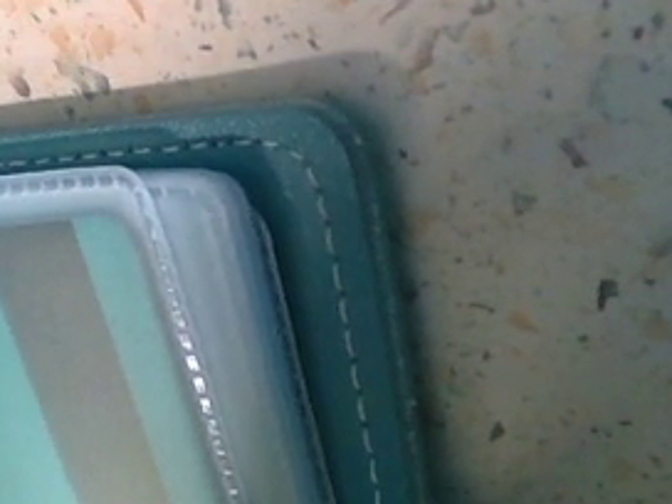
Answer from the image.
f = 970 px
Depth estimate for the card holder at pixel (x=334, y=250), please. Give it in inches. Approximately 3.1 in.
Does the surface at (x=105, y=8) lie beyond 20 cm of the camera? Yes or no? no
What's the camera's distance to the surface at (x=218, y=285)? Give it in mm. Approximately 81 mm.
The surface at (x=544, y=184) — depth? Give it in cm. That's 7.3 cm.
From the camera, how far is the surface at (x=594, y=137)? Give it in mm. I'd estimate 70 mm.
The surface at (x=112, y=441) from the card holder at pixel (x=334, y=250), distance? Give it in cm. My estimate is 3.4 cm.
